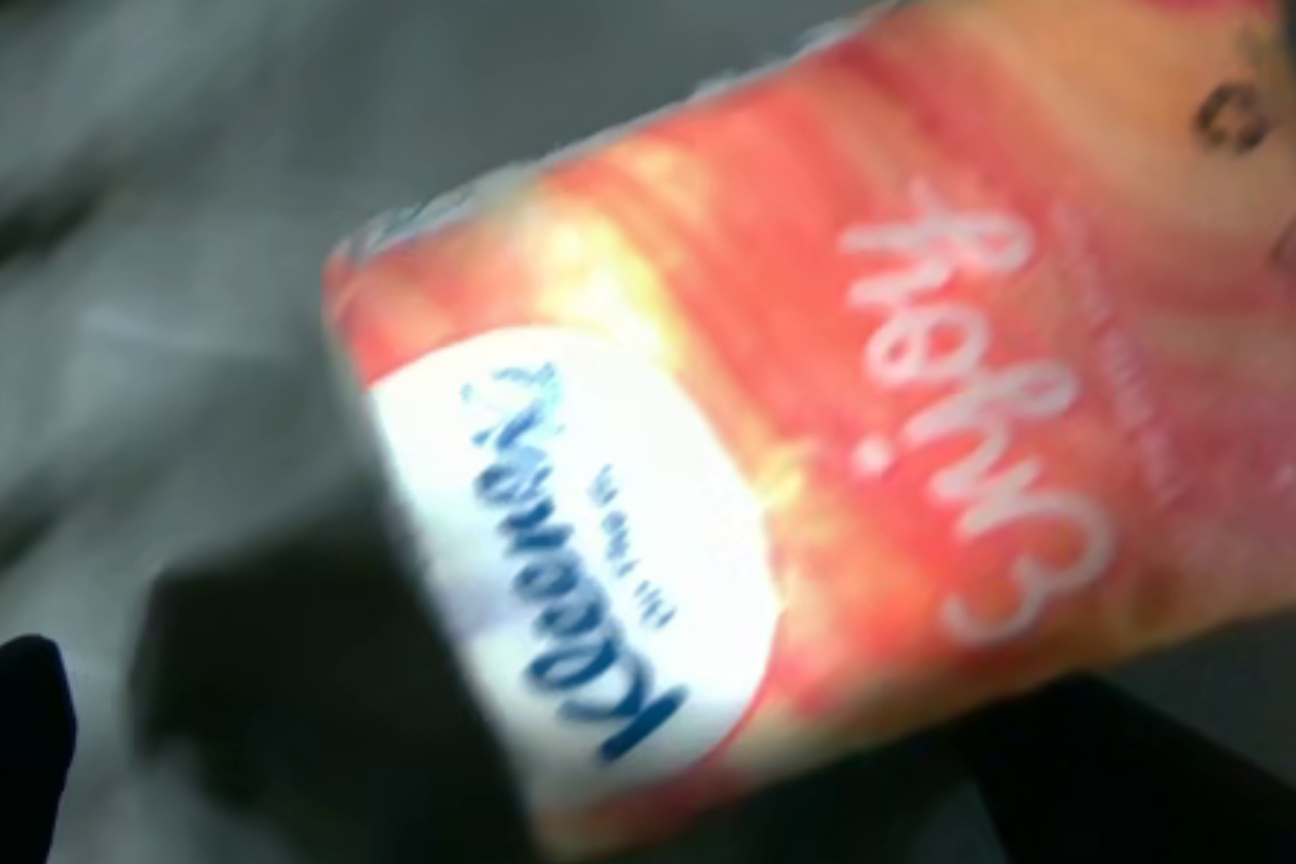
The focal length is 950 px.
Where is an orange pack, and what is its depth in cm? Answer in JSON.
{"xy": [900, 398], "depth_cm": 6.7}
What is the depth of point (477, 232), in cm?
7.3
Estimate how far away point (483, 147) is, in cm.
10.0
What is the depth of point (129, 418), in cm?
10.4
